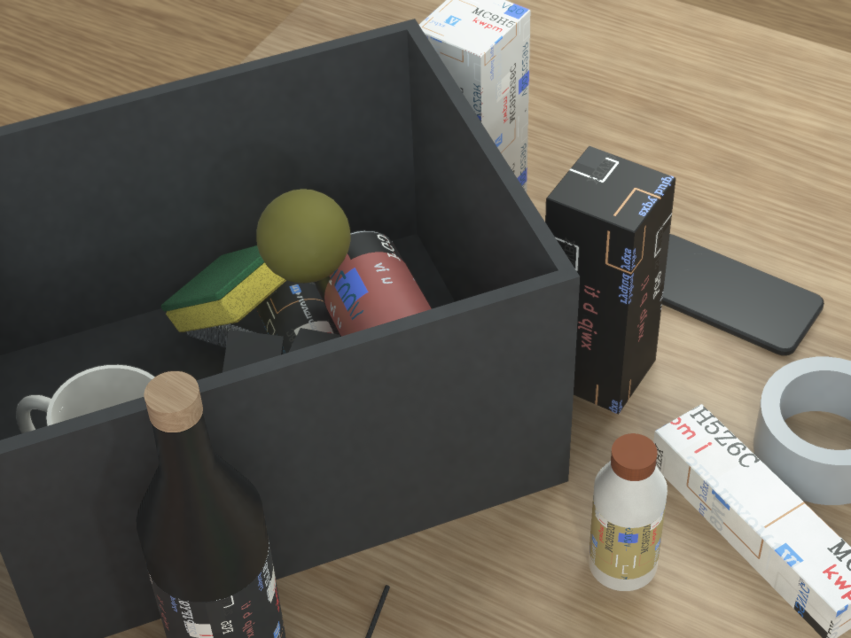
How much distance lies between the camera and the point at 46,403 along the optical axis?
1.127 metres

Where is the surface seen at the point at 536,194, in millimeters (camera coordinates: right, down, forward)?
(98, -110, 1423)

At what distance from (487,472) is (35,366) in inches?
15.41

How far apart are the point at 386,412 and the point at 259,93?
0.965 ft

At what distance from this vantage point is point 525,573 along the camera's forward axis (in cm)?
115.5

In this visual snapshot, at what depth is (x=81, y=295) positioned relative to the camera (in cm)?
129.6

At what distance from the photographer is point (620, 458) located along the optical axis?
1060 millimetres

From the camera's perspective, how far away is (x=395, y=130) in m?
1.298

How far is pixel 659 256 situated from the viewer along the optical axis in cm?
118.3

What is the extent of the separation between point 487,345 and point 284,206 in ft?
0.585

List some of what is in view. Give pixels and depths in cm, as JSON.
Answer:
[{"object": "box", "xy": [613, 268], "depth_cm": 114.2}, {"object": "phone", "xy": [737, 298], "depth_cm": 132.0}]

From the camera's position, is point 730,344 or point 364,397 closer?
point 364,397

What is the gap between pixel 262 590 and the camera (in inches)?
39.24

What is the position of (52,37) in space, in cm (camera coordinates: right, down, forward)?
(-67.9, -51.3, 294.2)

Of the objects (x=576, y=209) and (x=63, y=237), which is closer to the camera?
(x=576, y=209)

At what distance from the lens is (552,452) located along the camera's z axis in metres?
1.175

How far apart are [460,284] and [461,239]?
0.055m

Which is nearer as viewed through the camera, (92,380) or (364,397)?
(364,397)
